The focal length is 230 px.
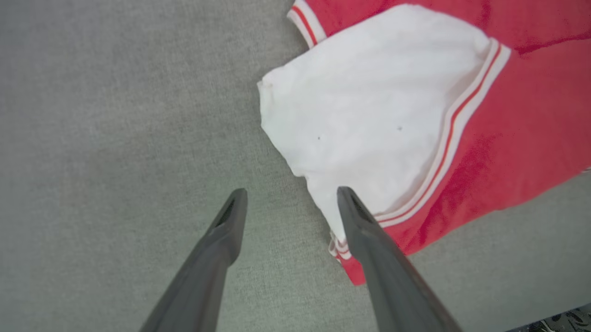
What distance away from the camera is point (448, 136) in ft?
0.487

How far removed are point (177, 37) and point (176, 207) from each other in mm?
116

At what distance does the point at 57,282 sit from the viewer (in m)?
0.151

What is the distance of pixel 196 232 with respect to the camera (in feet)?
0.498

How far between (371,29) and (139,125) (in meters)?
0.164

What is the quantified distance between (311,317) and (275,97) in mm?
157

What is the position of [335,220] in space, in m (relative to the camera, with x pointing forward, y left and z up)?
(0.148, -0.027, -0.041)

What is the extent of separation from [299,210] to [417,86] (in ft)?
0.370

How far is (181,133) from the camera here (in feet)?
0.495

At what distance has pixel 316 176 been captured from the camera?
149 mm

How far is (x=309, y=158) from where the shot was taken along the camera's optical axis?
0.148 meters

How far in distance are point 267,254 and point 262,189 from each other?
4.5 cm

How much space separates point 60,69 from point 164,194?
0.119m

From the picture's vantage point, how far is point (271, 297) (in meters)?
0.157

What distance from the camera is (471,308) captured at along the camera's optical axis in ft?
0.571

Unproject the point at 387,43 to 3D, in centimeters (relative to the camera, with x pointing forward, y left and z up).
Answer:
(14.2, -5.9, 7.3)

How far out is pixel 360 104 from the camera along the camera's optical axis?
14.6 cm

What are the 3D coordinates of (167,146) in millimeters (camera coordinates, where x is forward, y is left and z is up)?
(151, 85, 7)
